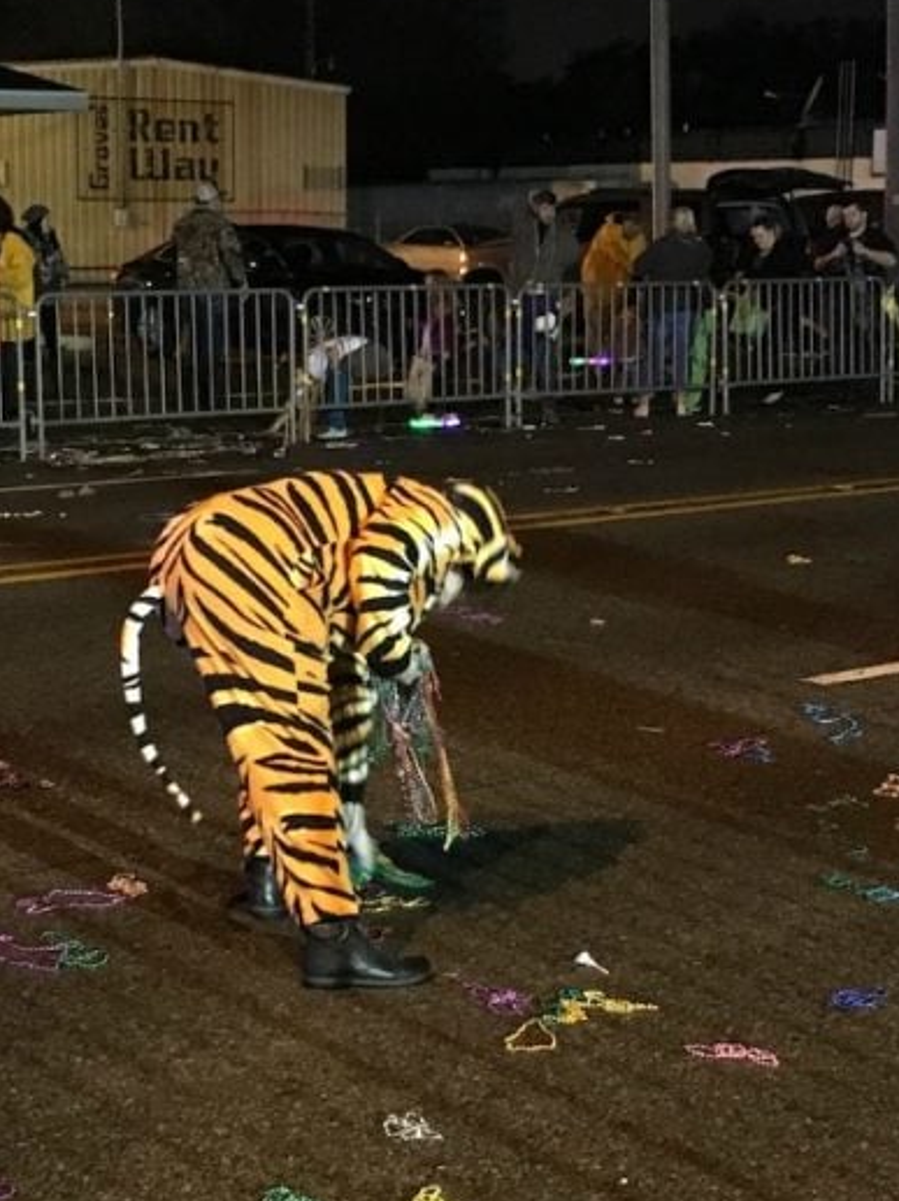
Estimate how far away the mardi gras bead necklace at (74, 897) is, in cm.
706.6
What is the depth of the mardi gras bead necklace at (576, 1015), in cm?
627.0
